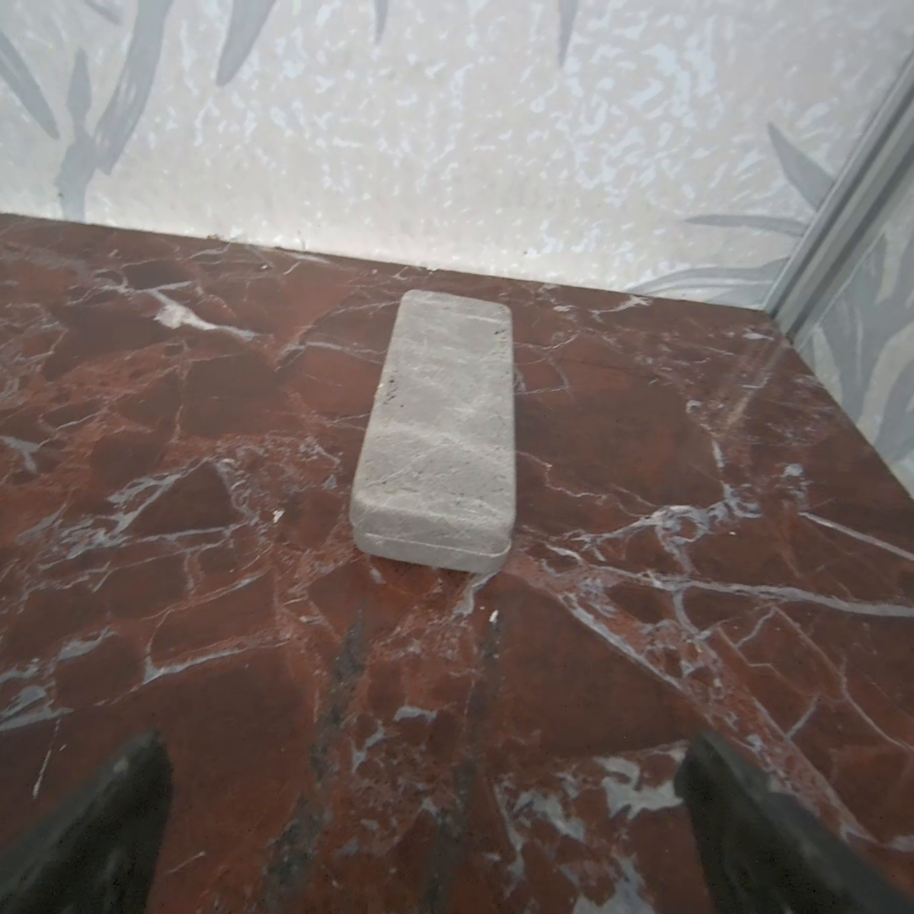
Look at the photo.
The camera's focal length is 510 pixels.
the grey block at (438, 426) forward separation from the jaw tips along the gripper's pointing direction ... 0.148 meters
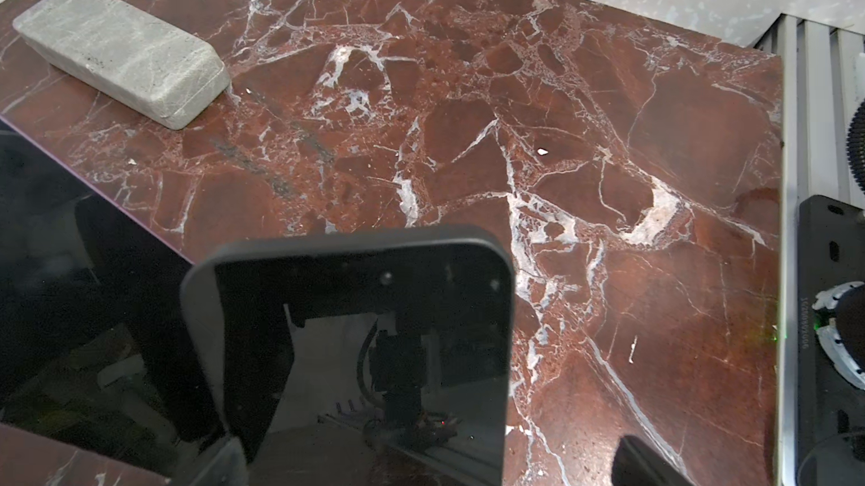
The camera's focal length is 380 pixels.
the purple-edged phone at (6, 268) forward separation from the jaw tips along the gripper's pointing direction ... 0.039 meters
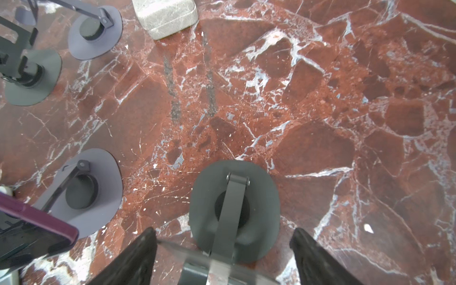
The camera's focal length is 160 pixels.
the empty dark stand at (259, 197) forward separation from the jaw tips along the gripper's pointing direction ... 0.049 meters
